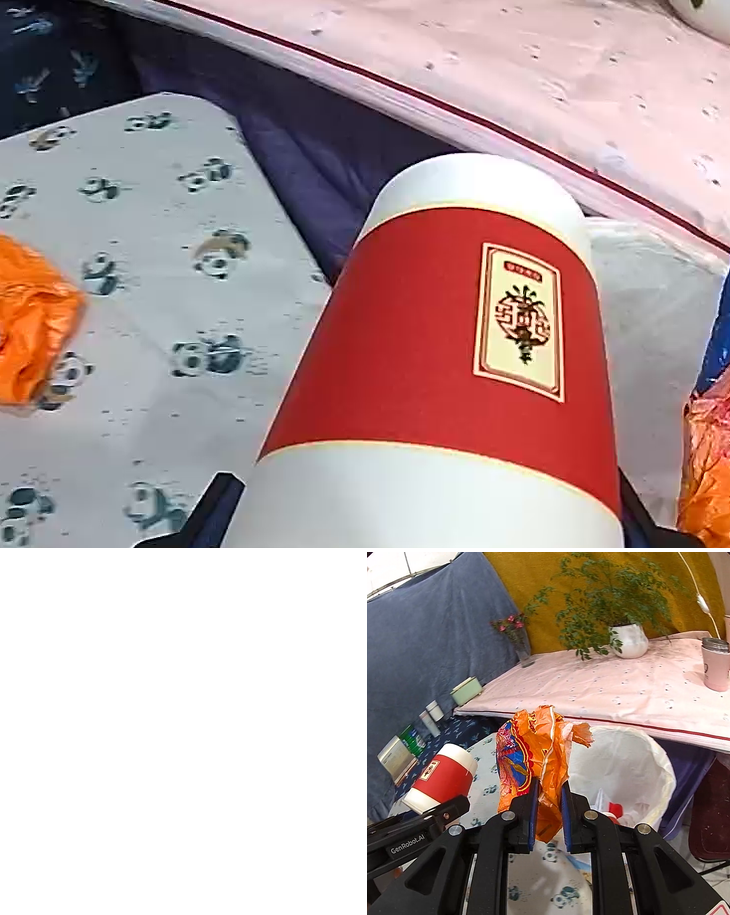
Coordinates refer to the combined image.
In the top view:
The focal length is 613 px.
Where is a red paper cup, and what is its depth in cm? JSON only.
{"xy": [457, 412], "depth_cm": 7.7}
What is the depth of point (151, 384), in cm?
27.0
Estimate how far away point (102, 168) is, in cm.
36.9
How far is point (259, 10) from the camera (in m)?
0.46
